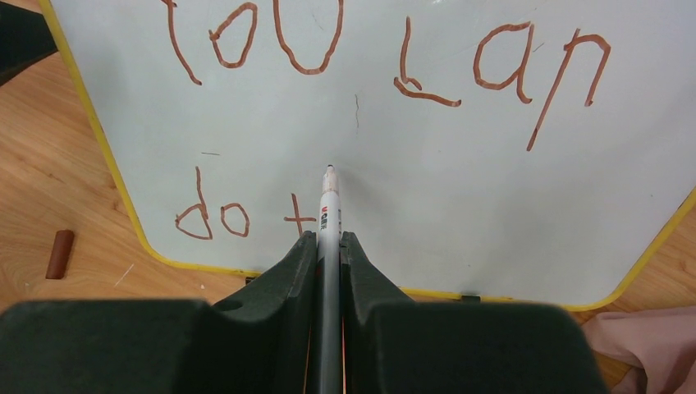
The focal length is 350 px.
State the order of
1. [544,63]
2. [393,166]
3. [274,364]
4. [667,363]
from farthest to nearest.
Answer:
[667,363] > [393,166] > [544,63] > [274,364]

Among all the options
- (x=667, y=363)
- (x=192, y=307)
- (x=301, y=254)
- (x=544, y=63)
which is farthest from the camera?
(x=667, y=363)

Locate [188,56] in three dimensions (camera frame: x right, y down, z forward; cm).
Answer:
(-7.9, -7.0, 17.6)

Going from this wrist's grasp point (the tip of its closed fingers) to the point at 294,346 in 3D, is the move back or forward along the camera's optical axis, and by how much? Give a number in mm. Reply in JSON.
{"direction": "back", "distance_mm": 72}

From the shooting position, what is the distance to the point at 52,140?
344 mm

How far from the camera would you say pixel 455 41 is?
6.23 inches

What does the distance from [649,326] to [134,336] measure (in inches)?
12.22

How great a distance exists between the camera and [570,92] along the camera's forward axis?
16.6 cm

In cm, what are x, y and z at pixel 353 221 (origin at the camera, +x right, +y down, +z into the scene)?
(0.5, 1.7, 22.9)

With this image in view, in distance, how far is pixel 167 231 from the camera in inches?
9.99

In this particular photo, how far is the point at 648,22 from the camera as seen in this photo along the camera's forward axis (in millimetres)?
146

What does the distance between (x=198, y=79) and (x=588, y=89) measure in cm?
19.2

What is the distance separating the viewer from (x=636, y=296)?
0.281 meters

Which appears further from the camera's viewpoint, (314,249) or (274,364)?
(314,249)

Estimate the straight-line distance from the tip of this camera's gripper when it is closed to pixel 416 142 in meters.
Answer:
0.077

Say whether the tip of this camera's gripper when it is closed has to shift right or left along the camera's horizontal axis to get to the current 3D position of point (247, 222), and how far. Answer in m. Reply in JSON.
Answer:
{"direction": "left", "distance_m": 0.061}

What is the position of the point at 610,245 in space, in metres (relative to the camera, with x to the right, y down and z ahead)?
(0.165, 0.032, 0.218)

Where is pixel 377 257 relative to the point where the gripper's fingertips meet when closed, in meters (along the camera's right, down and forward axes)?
(0.028, 0.024, 0.098)

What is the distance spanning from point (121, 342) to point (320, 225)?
11.8cm

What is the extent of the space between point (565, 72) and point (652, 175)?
8.2 centimetres

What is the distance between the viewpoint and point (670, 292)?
280 millimetres

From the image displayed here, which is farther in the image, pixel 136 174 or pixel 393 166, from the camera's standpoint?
pixel 136 174

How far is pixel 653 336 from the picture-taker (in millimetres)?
229

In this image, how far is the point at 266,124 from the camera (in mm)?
194

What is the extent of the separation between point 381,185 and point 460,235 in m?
0.064

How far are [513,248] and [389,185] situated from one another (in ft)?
0.310
